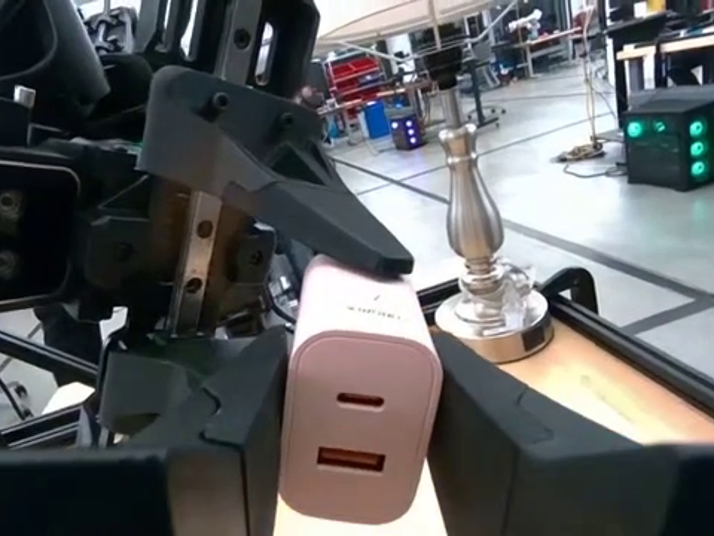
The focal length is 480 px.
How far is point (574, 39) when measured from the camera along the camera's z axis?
5821 mm

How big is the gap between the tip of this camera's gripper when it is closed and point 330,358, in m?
0.029

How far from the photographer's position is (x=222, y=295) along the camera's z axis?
0.174m

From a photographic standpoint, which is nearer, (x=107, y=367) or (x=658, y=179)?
(x=107, y=367)

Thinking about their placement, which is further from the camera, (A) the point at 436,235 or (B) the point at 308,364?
(A) the point at 436,235

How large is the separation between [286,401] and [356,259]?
1.38 inches

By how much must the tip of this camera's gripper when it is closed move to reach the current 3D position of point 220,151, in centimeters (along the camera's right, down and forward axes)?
(-3.5, -4.9, 1.5)

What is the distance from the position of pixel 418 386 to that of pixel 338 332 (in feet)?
0.054

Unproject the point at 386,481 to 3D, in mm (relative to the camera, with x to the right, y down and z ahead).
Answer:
(5, 38, 87)

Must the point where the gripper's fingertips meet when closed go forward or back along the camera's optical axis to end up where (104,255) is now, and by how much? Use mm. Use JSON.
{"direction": "forward", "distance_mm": 36}

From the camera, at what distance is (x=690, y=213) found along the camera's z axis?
279.1 cm

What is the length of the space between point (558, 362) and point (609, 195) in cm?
323.9

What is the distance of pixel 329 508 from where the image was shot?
0.293ft

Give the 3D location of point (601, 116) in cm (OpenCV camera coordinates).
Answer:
(226.5, -141.0, 473.1)

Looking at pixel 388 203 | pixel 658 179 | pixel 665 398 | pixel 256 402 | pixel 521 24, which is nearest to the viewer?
pixel 256 402

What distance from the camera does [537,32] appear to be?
584.2cm

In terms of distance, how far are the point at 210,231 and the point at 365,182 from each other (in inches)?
213.21

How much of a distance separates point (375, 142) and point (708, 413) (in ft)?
21.354

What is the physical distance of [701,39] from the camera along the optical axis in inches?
112.90

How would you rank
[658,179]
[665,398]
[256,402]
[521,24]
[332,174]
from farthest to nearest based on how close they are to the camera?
[521,24] > [658,179] > [665,398] > [332,174] > [256,402]

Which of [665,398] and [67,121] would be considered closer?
[67,121]

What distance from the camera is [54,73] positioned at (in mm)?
171

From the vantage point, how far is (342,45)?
473mm

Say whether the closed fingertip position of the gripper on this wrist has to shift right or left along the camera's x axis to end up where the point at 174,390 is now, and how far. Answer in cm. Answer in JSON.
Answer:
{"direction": "left", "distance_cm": 5.4}

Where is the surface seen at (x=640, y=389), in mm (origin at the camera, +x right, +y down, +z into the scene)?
(252, 109, 460)

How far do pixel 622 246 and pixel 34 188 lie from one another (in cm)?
289.7

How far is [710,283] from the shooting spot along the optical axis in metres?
2.136
